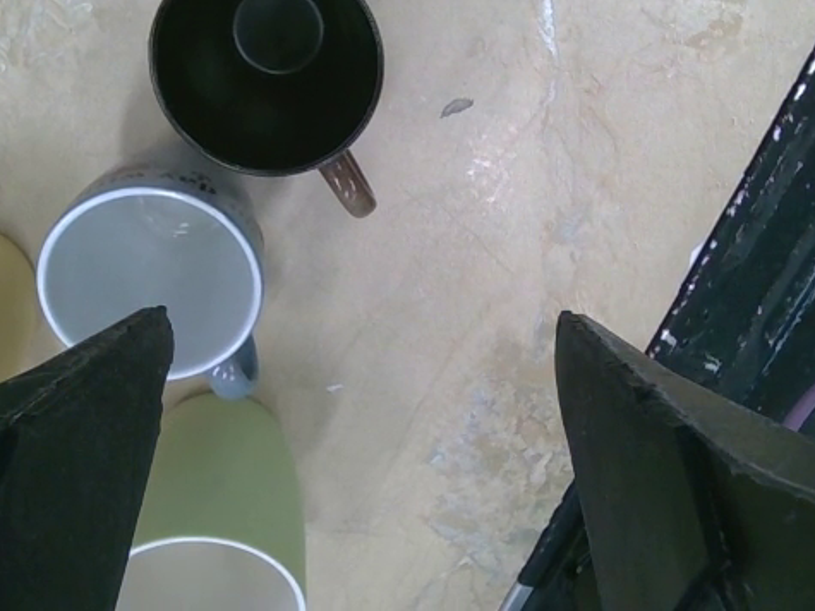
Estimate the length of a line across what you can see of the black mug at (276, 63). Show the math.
True span: about 6.8 cm
Opposite edges: (155, 17), (376, 102)
Span in the image = sqrt((376 - 155)^2 + (102 - 17)^2) = 237 px
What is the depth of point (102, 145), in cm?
30.1
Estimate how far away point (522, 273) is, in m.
0.348
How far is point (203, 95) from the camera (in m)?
0.243
